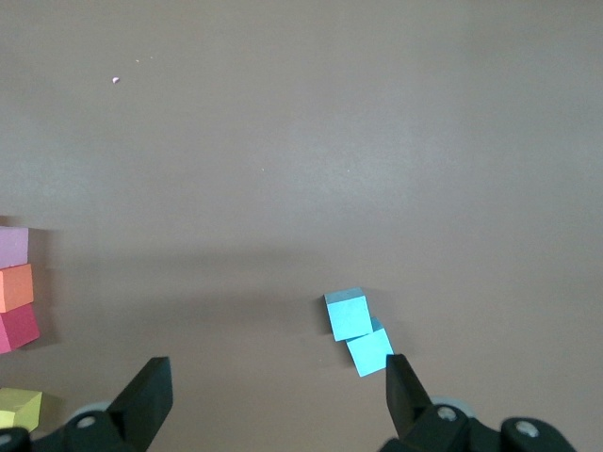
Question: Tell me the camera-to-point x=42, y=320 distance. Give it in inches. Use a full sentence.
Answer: Point x=42, y=320 appears at a camera distance of 23 inches.

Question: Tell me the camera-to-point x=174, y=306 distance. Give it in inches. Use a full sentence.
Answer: Point x=174, y=306 appears at a camera distance of 23 inches.

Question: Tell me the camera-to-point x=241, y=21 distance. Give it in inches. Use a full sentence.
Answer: Point x=241, y=21 appears at a camera distance of 22 inches.

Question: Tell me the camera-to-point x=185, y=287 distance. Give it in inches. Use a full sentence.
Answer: Point x=185, y=287 appears at a camera distance of 23 inches.

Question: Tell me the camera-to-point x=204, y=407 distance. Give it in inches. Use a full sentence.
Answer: Point x=204, y=407 appears at a camera distance of 24 inches.

